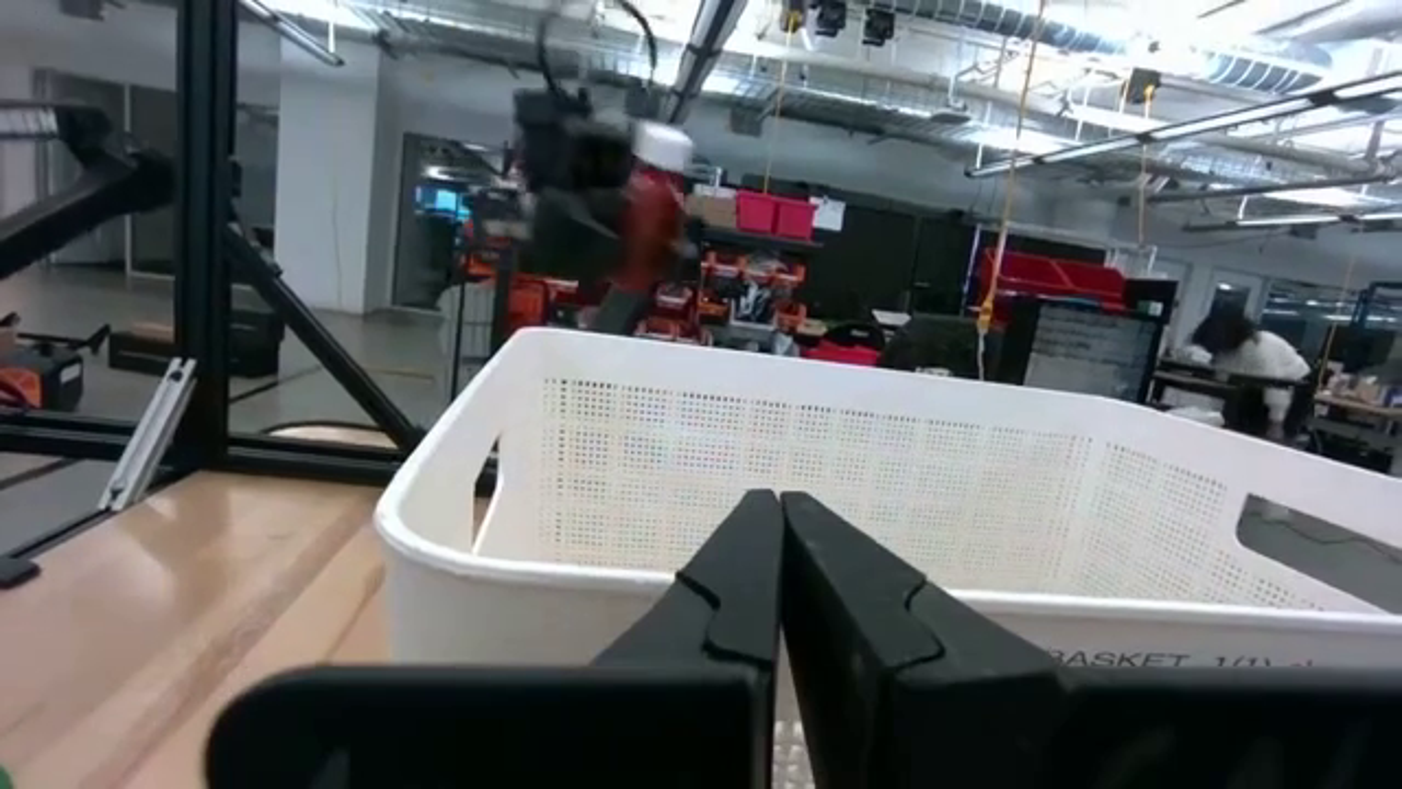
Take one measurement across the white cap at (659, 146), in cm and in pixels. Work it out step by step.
Physical span ~ 4.6 cm
Edge pixels: (634, 140), (691, 154)
Apparent span = sqrt((691 - 634)**2 + (154 - 140)**2) = 59 px
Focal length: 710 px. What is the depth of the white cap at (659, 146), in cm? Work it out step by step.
Depth = focal length * physical span / apparent span = 710 * 4.6 / 59 = 55.4 cm
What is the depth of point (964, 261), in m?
4.193
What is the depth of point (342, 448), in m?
0.725
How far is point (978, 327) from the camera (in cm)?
271.4
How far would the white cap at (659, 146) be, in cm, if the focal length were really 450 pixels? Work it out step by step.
Depth = focal length * physical span / apparent span = 450 * 4.6 / 59 = 35.1 cm
